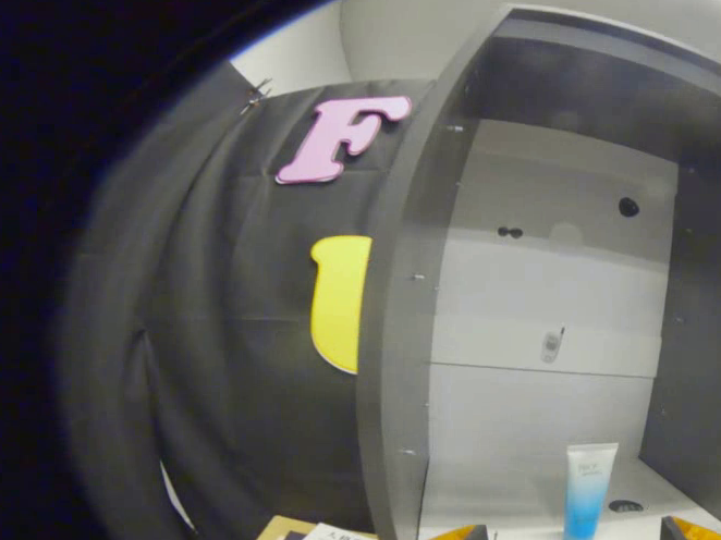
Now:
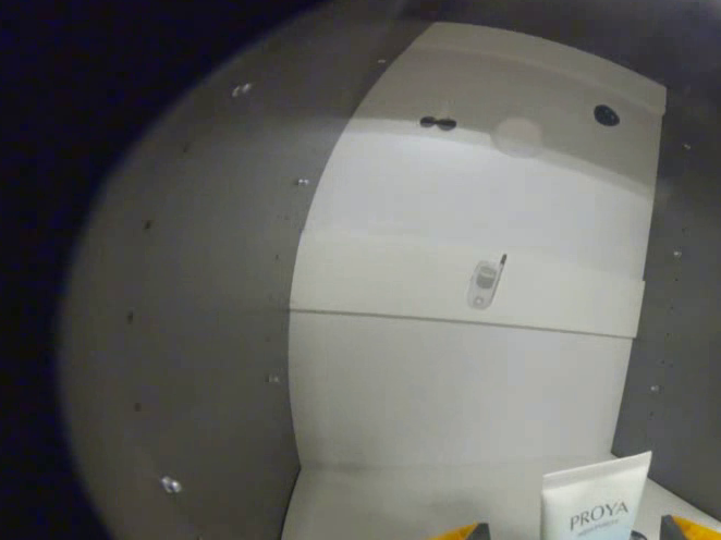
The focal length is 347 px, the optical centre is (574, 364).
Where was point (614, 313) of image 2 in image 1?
[640, 361]
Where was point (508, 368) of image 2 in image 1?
[566, 398]
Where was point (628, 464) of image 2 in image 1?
[604, 447]
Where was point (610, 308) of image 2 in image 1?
[637, 358]
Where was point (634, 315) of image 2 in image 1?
[654, 361]
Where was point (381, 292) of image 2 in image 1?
[487, 353]
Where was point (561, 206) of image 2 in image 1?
[599, 289]
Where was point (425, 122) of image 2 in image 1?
[501, 232]
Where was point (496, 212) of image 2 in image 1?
[555, 298]
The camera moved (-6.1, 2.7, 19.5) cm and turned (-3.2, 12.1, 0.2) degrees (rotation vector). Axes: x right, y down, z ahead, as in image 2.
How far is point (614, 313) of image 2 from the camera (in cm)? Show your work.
Same point in image 1: (640, 361)
Lens distortion: too large to triangulate
Depth ≈ 39.9 cm
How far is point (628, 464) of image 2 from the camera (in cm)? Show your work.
Same point in image 1: (604, 447)
Lens distortion: too large to triangulate
Depth ≈ 13.1 cm
